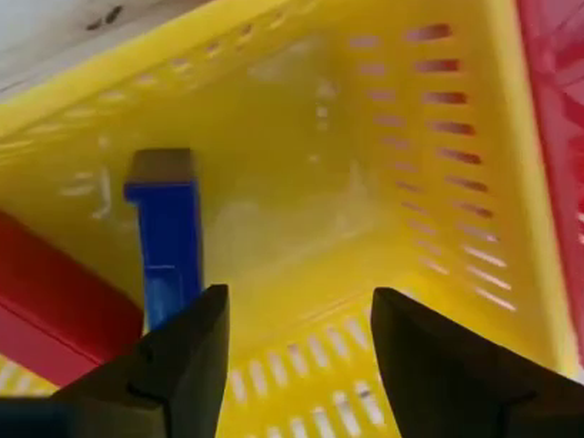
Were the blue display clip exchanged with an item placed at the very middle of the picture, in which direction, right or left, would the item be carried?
left
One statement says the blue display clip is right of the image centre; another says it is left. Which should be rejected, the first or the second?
the first
